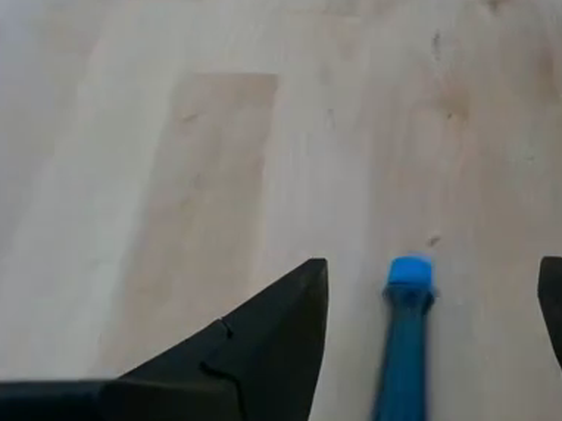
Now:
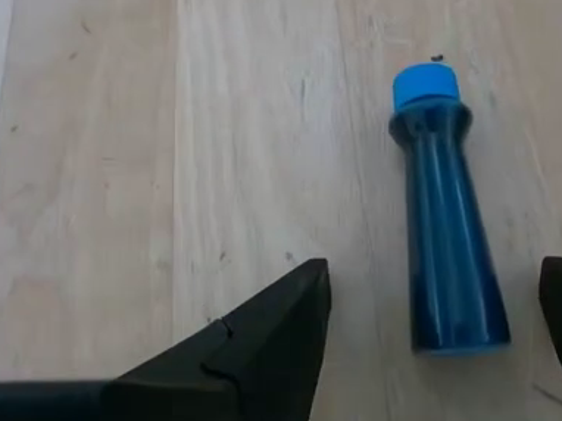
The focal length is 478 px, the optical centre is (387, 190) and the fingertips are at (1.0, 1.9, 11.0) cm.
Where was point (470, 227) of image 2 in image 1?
[418, 377]
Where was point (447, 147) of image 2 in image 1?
[416, 319]
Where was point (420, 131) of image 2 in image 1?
[400, 303]
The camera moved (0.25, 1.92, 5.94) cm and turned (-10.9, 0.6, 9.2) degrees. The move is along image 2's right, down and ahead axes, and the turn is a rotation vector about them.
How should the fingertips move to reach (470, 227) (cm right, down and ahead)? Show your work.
In image 1: (418, 377)
Lens distortion: small
With the camera's turn undone = (418, 377) rotated by (10.9, -0.6, -9.2) degrees = (432, 272)
Shift in y = 272 − 227 = 45 px
Pixels from centre = 272 − 190 = 82 px
Depth = (focal length × move down − pixels from centre × move ahead) / shift = (478 × 1.92 − 82 × 5.94) / 45 = (917.76 − 487.08) / 45 = 430.68 / 45 = 9.6 cm
Right of the camera = (x − centre x) × depth / focal length = (470 − 387) × 9.6 / 478 = 1.7 cm
Down from the camera = (y − centre y) × depth / focal length = (227 − 190) × 9.6 / 478 = 0.7 cm
Offset = (right, down, depth) − fingertips = (1.7, 0.7, 9.6) − (1.0, 1.9, 11.0) = (0.7, -1.2, -1.4) cm
Between the fingers? maybe
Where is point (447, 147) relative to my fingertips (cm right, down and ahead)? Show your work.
In image 1: (416, 319)
Lens distortion: small
With the camera's turn undone = (416, 319) rotated by (10.9, -0.6, -9.2) degrees = (423, 220)
Shift in y = 220 − 147 = 73 px
Pixels from centre = 220 − 190 = 30 px
Depth = (focal length × move down − pixels from centre × move ahead) / shift = (478 × 1.92 − 30 × 5.94) / 73 = (917.76 − 178.2) / 73 = 739.56 / 73 = 10.1 cm
Right of the camera = (x − centre x) × depth / focal length = (447 − 387) × 10.1 / 478 = 1.3 cm
Down from the camera = (y − centre y) × depth / focal length = (147 − 190) × 10.1 / 478 = -0.9 cm
Offset = (right, down, depth) − fingertips = (1.3, -0.9, 10.1) − (1.0, 1.9, 11.0) = (0.3, -2.8, -0.9) cm
Between the fingers? no
